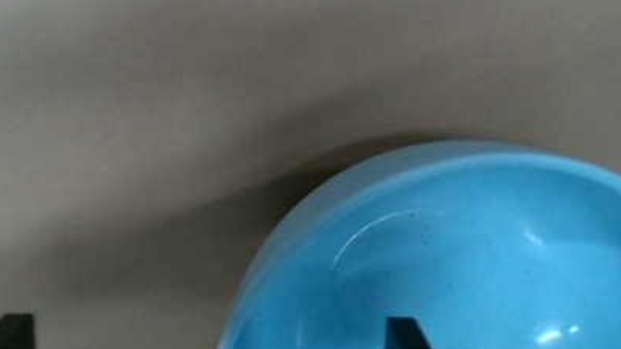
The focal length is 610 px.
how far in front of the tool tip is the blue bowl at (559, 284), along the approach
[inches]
0.9 inches in the pointing direction.

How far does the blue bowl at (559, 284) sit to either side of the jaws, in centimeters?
Should be 10.6 centimeters to the right.

